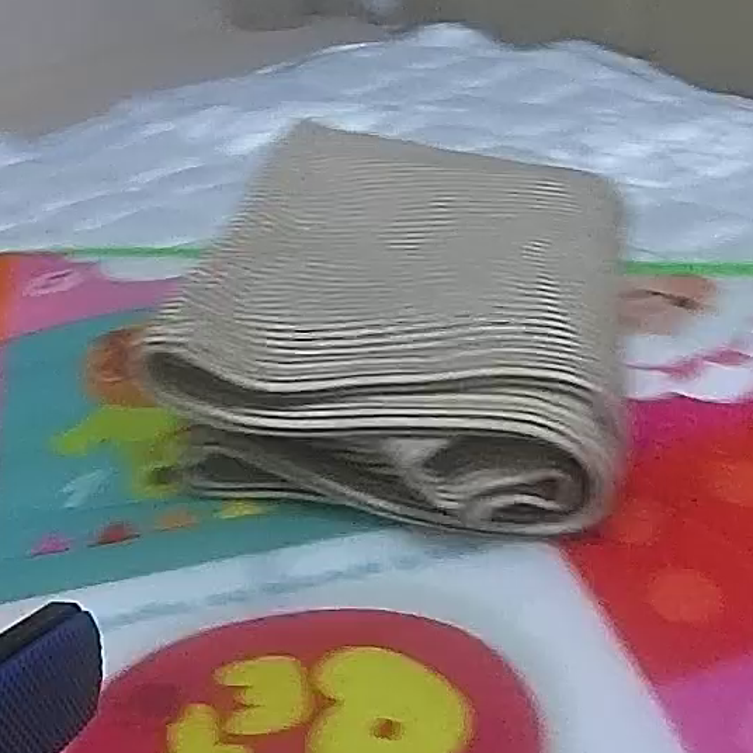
depth from camera for the white quilted cover at (724, 177)
In centimeters, please.
Answer:
58.9 cm
What's the striped garment at (396, 336)'s width? In centimeters, please.
Answer:
14.9 cm
Estimate how far the striped garment at (396, 336) lies from the white quilted cover at (724, 177) in the physical scene. In centimeters, please.
Answer:
32.4 cm
What's the depth to the striped garment at (396, 336)? In centimeters, please.
Answer:
33.8 cm
